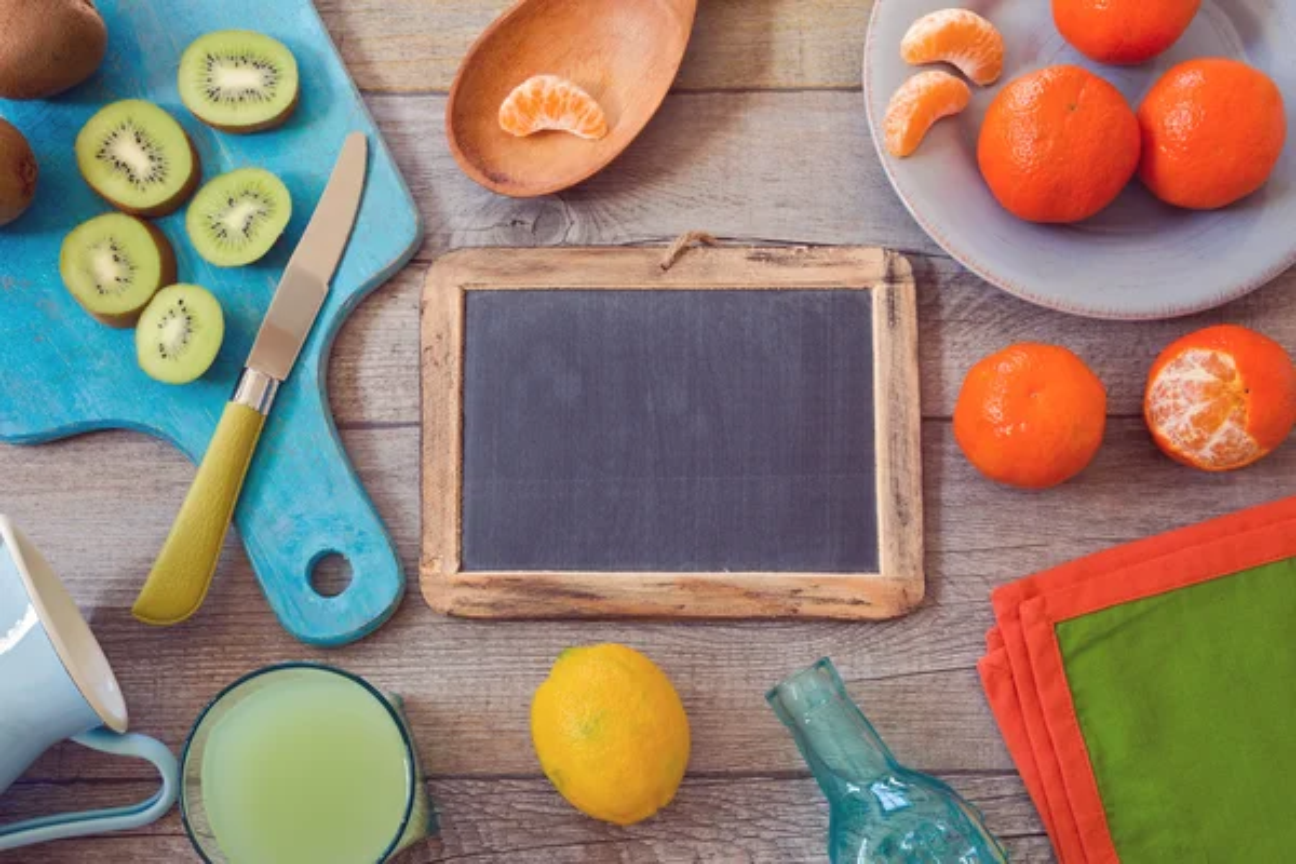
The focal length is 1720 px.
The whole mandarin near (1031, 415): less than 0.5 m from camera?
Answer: nope
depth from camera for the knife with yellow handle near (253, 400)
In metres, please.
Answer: Around 0.699 m.
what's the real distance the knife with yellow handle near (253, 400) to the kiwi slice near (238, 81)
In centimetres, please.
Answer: They're about 13.5 cm apart.
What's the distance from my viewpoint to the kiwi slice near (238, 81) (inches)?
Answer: The kiwi slice near (238, 81) sits about 28.2 in away.
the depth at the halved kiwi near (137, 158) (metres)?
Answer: It's 0.708 m away.
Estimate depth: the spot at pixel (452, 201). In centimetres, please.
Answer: It's 73.1 cm away.
